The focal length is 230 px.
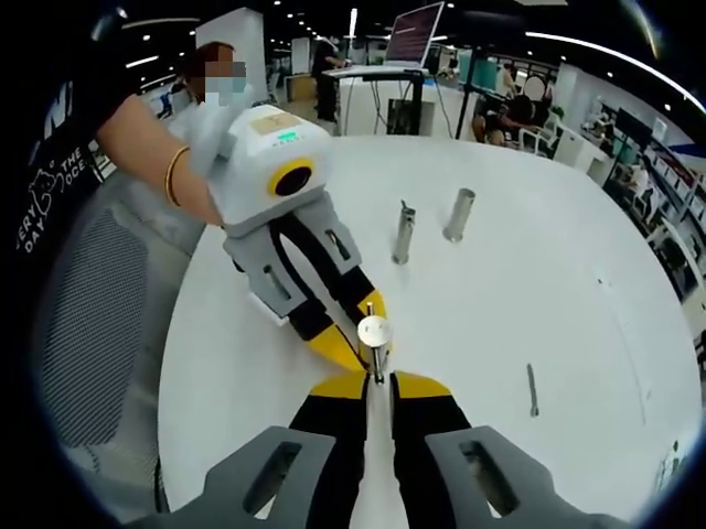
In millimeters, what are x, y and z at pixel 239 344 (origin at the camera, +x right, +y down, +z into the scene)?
(-115, 68, 180)

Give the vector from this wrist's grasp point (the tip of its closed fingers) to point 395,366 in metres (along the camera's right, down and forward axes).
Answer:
(0.018, 0.016, 0.050)

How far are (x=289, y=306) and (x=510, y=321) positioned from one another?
203 mm

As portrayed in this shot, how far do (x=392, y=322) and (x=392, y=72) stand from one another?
1.928 feet

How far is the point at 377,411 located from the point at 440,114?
7.048 ft

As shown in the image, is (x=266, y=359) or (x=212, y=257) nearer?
(x=266, y=359)

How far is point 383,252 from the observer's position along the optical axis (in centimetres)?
25.3

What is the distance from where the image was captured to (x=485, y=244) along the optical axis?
10.52 inches

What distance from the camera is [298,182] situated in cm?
11.4

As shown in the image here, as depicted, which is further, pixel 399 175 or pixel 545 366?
pixel 399 175

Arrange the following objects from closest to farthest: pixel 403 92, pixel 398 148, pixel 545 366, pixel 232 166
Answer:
1. pixel 232 166
2. pixel 545 366
3. pixel 398 148
4. pixel 403 92

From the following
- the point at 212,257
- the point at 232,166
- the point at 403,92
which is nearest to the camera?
the point at 232,166

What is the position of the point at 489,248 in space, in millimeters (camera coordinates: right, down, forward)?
(151, -26, 262)

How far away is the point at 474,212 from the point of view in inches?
12.20

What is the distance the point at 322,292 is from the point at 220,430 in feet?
0.534

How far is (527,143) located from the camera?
162.5 cm

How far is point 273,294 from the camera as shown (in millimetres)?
135

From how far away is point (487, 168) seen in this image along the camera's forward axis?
42.0 centimetres

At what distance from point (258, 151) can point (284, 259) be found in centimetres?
7.8

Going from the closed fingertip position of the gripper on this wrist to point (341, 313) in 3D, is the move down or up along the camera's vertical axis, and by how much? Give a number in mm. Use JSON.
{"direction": "up", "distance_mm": 22}

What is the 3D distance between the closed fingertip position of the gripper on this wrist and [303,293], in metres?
0.067

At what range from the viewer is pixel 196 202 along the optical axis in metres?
0.131

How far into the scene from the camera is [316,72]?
243.1 centimetres

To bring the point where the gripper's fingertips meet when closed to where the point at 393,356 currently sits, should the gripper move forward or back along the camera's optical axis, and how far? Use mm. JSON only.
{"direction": "forward", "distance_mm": 55}

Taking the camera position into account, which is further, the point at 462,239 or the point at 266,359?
the point at 462,239

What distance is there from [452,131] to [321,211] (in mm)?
2079

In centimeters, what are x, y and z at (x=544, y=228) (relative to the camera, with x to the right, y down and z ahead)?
(29.1, -6.7, 30.0)
